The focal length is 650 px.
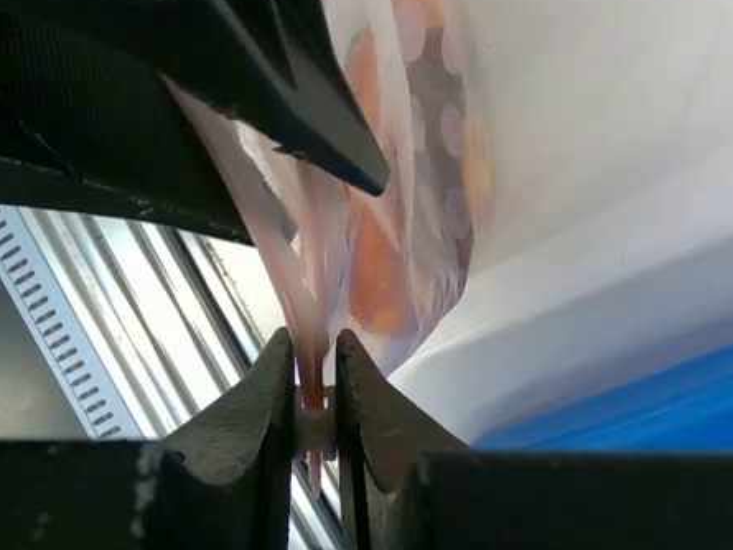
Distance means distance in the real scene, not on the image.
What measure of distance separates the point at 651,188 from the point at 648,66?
3.10 inches

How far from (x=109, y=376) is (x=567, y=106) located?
0.380m

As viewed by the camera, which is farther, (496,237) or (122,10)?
(496,237)

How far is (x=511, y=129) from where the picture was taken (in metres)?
0.438

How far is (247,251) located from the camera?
46.0 cm

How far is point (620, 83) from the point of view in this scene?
1.412 ft

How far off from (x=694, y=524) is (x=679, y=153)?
1.479 feet

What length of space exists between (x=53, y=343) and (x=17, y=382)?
4.5 cm

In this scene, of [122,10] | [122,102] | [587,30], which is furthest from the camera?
[587,30]

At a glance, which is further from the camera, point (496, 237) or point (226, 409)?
point (496, 237)

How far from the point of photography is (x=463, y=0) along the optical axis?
0.431 metres

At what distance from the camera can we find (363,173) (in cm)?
14.4

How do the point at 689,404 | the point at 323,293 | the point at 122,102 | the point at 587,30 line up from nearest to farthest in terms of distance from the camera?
the point at 122,102 < the point at 323,293 < the point at 689,404 < the point at 587,30

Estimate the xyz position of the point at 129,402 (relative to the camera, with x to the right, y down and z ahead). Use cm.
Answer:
(-18.0, 9.7, 47.6)

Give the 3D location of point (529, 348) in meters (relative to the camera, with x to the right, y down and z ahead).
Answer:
(0.111, 0.050, 0.452)

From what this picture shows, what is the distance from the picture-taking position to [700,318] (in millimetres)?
442

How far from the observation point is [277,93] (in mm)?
110

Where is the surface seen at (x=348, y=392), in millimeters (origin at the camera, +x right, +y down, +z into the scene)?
(-3, 18, 101)

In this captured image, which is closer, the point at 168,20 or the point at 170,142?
the point at 168,20

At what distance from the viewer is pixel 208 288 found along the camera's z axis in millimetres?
464

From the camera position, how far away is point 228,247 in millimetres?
461

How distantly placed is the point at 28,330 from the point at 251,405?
1.488 feet

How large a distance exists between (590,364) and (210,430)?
408mm
